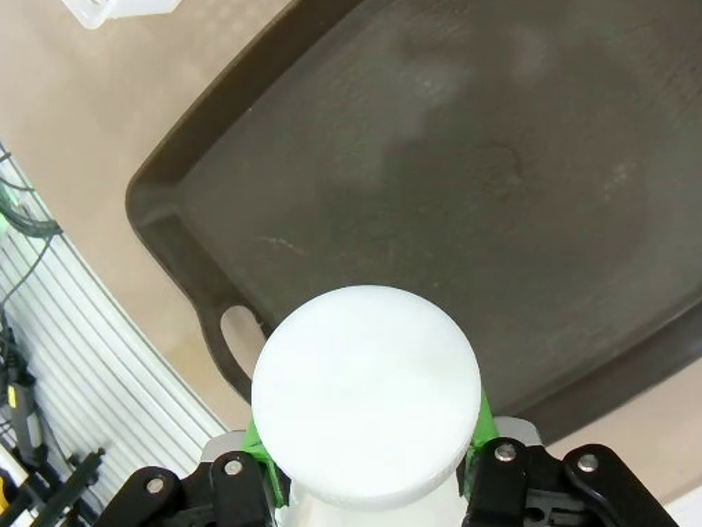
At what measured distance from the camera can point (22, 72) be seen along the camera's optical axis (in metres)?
0.314

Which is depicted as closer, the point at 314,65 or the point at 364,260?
the point at 314,65

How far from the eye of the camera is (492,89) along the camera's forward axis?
0.243 metres

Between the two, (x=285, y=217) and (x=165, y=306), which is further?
(x=165, y=306)

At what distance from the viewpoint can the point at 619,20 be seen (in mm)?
212

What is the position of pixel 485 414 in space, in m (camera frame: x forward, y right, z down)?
(0.115, 0.033, 0.036)

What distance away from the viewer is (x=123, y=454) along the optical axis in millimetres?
662

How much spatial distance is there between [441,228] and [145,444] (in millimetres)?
566

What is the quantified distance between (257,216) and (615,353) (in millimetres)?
236

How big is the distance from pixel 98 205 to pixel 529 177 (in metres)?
0.292

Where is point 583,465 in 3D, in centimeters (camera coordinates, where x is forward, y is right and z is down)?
(9.1, 4.8, 4.2)

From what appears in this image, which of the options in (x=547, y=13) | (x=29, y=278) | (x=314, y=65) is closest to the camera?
(x=547, y=13)

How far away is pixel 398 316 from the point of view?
0.366 feet

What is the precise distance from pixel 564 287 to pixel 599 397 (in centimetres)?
7.2

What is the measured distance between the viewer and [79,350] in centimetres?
60.3

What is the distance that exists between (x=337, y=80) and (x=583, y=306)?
18.9cm

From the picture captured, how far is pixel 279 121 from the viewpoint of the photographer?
0.278 m

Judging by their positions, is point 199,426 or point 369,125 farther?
point 199,426

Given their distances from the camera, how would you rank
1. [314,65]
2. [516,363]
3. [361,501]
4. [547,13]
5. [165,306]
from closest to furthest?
1. [361,501]
2. [547,13]
3. [314,65]
4. [516,363]
5. [165,306]

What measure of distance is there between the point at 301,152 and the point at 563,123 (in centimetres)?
14.5

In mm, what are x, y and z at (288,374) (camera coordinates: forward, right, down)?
(108, -14, 24)

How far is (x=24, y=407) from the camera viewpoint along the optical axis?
0.646 m

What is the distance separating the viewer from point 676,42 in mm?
206
